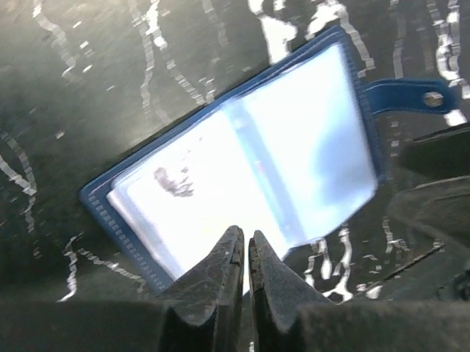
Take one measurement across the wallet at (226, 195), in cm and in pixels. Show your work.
Physical span ≈ 17.5 cm
Edges: (130, 258), (405, 79)
Span in the image = sqrt((405 - 130)^2 + (258 - 79)^2) = 328 px
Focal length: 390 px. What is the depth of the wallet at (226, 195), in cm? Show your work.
Depth = focal length * physical span / span in the image = 390 * 17.5 / 328 = 20.8 cm
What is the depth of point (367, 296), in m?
0.289
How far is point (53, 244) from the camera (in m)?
0.168
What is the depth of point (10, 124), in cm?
14.8
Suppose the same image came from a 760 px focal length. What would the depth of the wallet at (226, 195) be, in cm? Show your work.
Depth = focal length * physical span / span in the image = 760 * 17.5 / 328 = 40.5 cm
